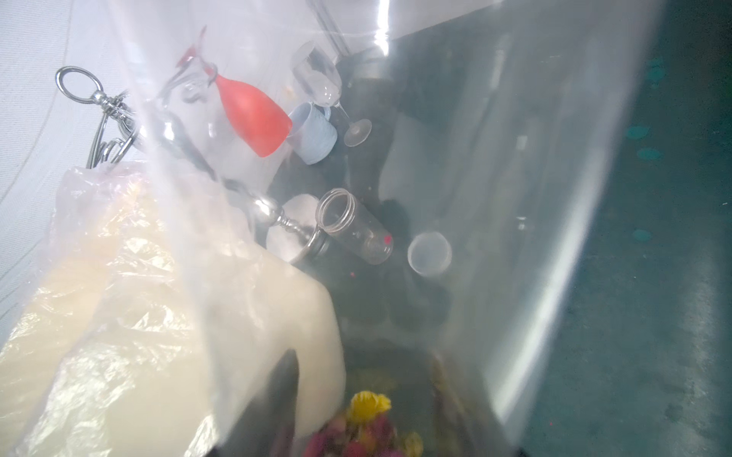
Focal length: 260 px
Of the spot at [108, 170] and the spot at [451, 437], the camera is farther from the spot at [108, 170].
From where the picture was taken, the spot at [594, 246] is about 24.8cm away.
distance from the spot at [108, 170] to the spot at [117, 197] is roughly 2.4cm
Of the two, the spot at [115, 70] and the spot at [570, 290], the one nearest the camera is the spot at [570, 290].
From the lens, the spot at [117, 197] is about 21.1cm away.
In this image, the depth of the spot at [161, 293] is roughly 13.9cm.
